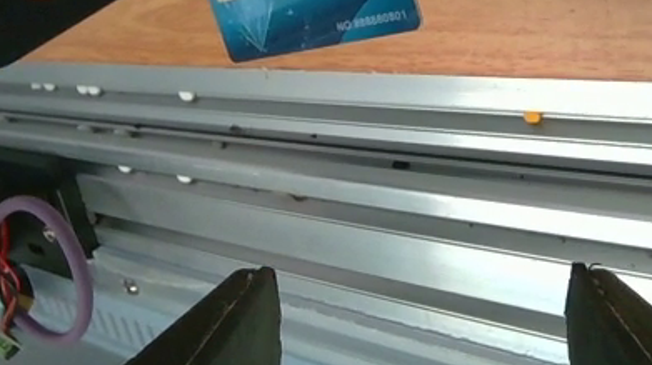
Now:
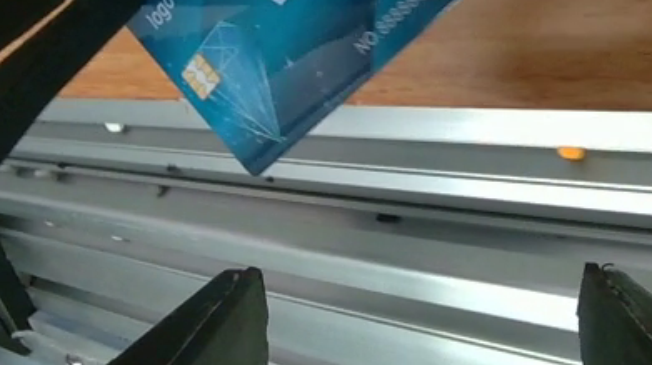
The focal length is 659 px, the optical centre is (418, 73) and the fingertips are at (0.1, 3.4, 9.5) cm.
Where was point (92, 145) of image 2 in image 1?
[165, 109]
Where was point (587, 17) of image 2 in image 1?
[541, 19]
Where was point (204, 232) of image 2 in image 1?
[258, 171]
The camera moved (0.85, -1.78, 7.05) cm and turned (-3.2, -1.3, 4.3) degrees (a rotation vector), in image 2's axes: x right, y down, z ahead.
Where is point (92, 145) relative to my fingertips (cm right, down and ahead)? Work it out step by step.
In image 1: (165, 109)
Lens distortion: small
Without the rotation = (165, 109) rotated by (3.2, 1.3, -4.3) degrees = (185, 90)
Parallax in x = 185 - 92 = 93 px
Pixels from centre = 185 - 418 = -233 px
Depth = (focal length · move right - pixels from centre · move ahead) / parallax = (659 · 0.85 - (-233) · 7.05) / 93 = (560.15 - (-1642.65)) / 93 = 2202.8 / 93 = 23.7 cm
Right of the camera = (x - centre x) · depth / focal length = (92 - 418) · 23.7 / 659 = -11.7 cm
Down from the camera = (y - centre y) · depth / focal length = (145 - 73) · 23.7 / 659 = 2.6 cm
Offset = (right, down, depth) - fingertips = (-11.7, 2.6, 23.7) - (0.1, 3.4, 9.5) = (-11.8, -0.8, 14.2) cm
Between the fingers? no
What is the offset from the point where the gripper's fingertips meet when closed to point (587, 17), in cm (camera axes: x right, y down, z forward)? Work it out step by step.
In image 1: (541, 19)
Lens distortion: small
Without the rotation = (541, 19) rotated by (3.2, 1.3, -4.3) degrees = (552, -28)
Parallax in y = -28 - 17 = -45 px
Pixels from centre = -28 - 73 = -101 px
Depth = (focal length · move down - pixels from centre · move ahead) / parallax = (659 · (-1.78) - (-101) · 7.05) / (-45) = (-1173.02 - (-712.05)) / (-45) = -460.97 / (-45) = 10.2 cm
Right of the camera = (x - centre x) · depth / focal length = (587 - 418) · 10.2 / 659 = 2.6 cm
Down from the camera = (y - centre y) · depth / focal length = (17 - 73) · 10.2 / 659 = -0.9 cm
Offset = (right, down, depth) - fingertips = (2.6, -0.9, 10.2) - (0.1, 3.4, 9.5) = (2.5, -4.3, 0.7) cm
Between the fingers? no
